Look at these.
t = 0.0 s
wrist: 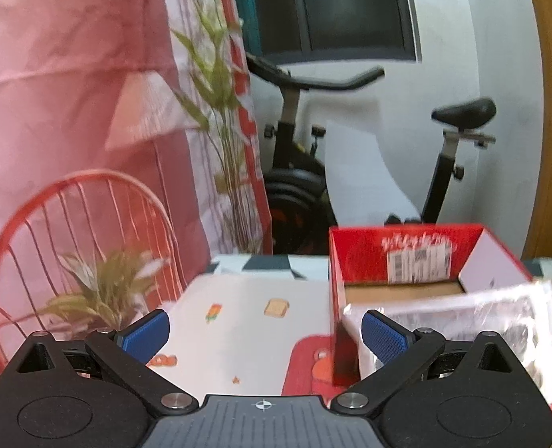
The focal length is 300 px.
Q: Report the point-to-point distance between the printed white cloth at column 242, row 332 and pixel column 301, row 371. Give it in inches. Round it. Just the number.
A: 5
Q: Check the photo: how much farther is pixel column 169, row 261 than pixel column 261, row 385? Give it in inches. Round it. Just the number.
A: 7
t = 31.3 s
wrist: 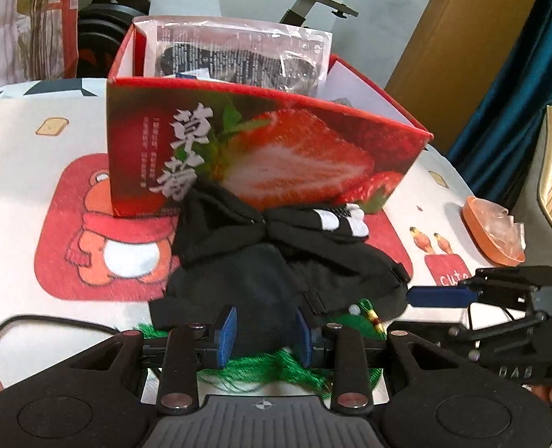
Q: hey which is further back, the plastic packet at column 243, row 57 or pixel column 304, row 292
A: plastic packet at column 243, row 57
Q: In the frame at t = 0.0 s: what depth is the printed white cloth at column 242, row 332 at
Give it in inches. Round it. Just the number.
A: 19
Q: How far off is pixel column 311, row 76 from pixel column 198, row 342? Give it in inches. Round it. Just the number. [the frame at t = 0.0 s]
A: 45
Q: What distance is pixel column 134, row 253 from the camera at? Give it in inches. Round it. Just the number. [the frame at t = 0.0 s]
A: 18
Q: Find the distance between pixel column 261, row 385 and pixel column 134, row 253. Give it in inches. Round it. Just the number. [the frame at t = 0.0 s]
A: 11
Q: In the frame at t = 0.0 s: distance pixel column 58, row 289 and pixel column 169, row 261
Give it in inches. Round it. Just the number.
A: 10
